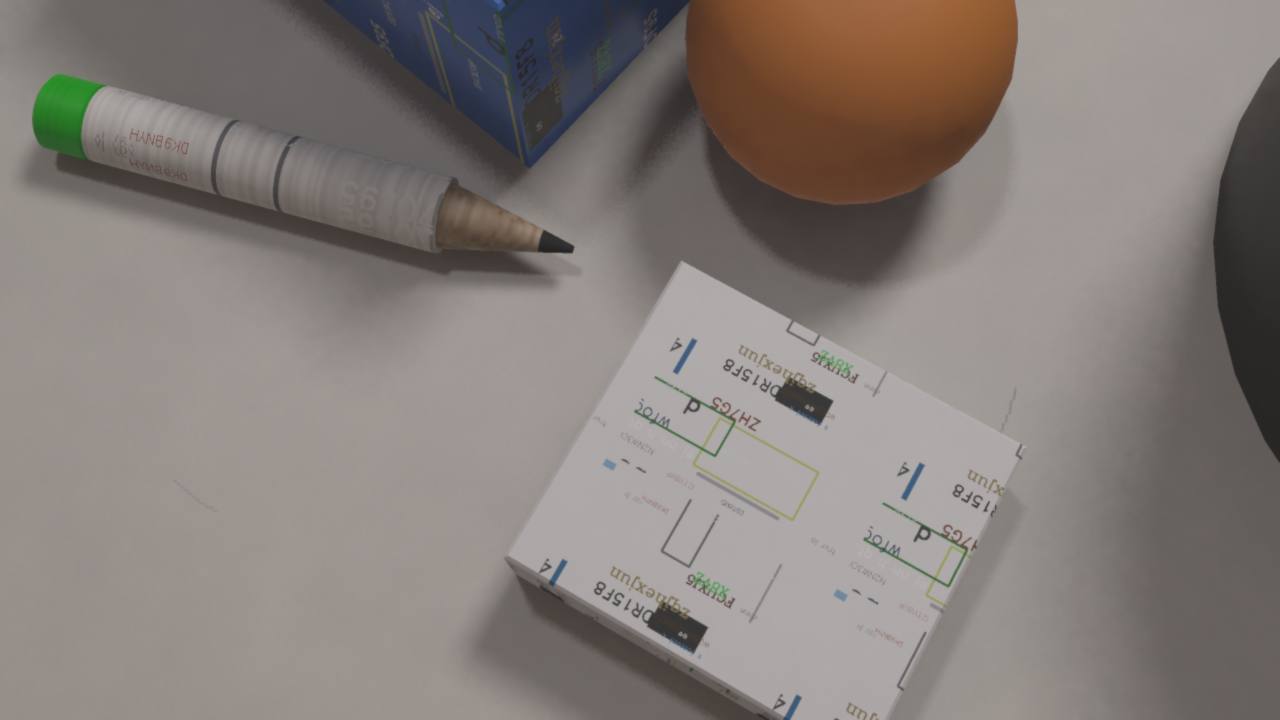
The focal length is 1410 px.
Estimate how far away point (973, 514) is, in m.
0.300
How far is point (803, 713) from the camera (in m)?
0.289
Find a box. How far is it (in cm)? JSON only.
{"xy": [765, 508], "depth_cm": 30.0}
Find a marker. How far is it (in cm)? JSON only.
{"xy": [276, 170], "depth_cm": 33.3}
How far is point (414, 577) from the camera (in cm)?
32.6
